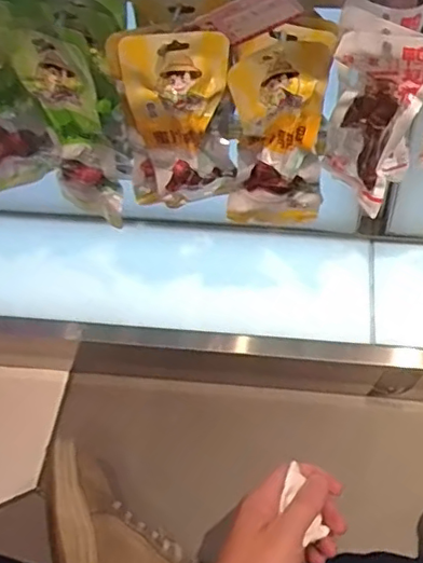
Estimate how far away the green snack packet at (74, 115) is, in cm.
55.9
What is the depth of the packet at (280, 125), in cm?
54.9
